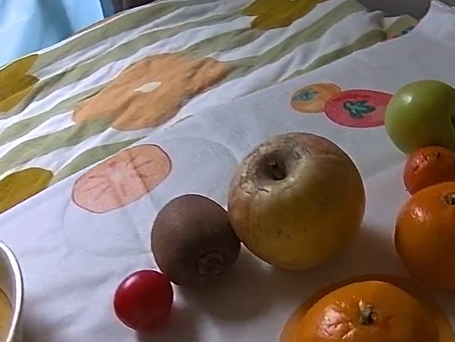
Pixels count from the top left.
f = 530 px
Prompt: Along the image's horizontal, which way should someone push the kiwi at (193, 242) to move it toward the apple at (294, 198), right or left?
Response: Right

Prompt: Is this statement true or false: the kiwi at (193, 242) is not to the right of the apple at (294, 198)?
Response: True

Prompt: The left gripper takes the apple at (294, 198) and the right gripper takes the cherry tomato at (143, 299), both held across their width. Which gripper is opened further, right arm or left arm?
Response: Left arm

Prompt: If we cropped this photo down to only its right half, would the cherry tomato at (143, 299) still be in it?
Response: No

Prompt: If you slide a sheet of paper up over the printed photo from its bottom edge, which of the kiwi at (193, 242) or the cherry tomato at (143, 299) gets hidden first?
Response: The cherry tomato

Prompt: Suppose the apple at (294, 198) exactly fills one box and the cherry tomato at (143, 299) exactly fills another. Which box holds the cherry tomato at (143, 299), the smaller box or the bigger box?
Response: The smaller box

